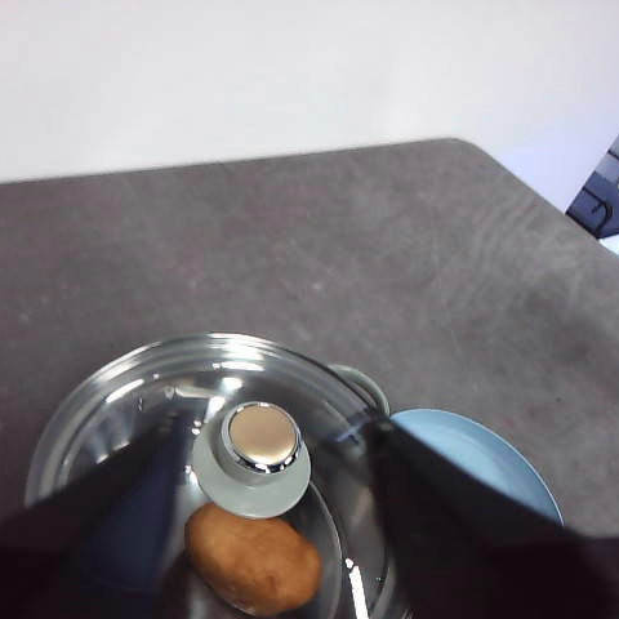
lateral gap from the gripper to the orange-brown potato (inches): 0.3 to the left
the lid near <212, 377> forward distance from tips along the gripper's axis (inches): 10.7
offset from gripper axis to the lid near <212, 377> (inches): 1.8 to the left, then 5.0 down
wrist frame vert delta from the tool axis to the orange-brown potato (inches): 8.1 down
